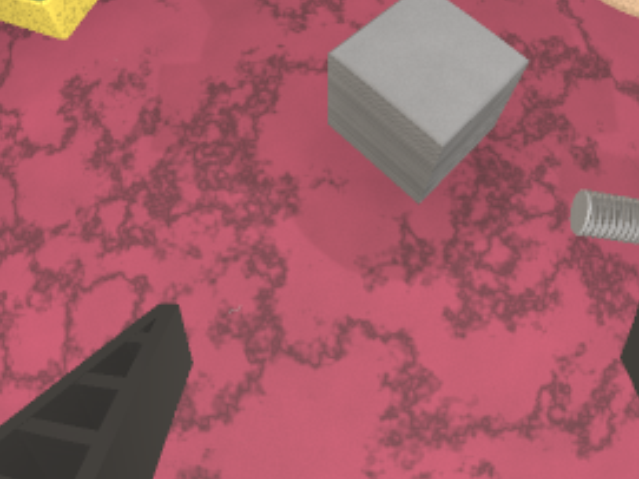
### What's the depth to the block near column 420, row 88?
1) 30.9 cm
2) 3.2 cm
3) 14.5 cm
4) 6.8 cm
3) 14.5 cm

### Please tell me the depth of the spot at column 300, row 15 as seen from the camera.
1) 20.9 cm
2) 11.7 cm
1) 20.9 cm

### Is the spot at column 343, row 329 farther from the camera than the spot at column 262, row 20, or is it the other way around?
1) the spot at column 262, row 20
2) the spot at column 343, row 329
1) the spot at column 262, row 20

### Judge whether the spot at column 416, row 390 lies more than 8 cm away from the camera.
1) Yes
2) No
1) Yes

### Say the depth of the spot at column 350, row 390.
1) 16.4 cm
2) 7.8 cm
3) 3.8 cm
1) 16.4 cm

